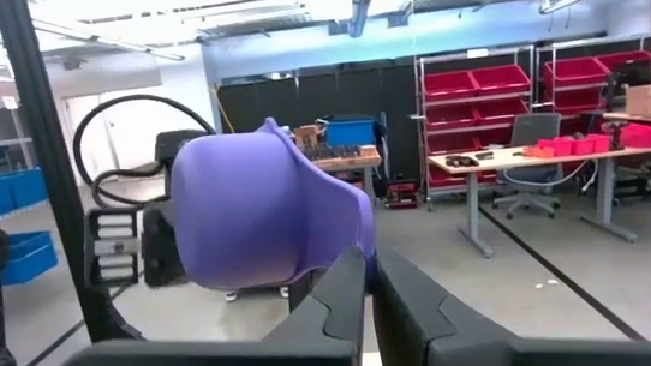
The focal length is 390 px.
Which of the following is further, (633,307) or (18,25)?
(633,307)

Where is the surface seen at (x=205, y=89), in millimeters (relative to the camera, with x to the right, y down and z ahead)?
(-1648, -1289, 5396)

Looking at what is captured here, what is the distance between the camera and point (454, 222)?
404.0 centimetres

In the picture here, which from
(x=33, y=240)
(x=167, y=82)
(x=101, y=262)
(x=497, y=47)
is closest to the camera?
(x=101, y=262)

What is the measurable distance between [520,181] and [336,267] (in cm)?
371.5

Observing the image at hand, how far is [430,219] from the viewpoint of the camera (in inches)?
167.24

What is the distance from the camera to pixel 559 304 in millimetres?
2418

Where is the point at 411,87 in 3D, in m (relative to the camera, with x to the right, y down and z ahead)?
(0.999, -1.114, 4.565)

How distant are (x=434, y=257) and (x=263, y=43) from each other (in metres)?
3.628

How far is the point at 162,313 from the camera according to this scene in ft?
9.447

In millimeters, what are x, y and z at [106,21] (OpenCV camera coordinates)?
(-2678, -1979, 4770)

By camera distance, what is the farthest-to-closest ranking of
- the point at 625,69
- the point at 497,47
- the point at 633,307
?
the point at 497,47 > the point at 625,69 > the point at 633,307

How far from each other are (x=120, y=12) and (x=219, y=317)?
12.794 feet

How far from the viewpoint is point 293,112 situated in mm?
4847

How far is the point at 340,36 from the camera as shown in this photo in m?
5.131

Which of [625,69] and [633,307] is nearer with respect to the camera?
[633,307]

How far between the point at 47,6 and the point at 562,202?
5941 mm

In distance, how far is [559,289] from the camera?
101.18 inches

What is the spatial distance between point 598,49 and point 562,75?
1.766 feet

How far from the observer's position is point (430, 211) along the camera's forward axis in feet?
14.683

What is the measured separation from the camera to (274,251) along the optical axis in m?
0.136

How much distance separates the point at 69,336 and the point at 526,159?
3604 millimetres

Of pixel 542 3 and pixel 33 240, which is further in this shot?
pixel 542 3
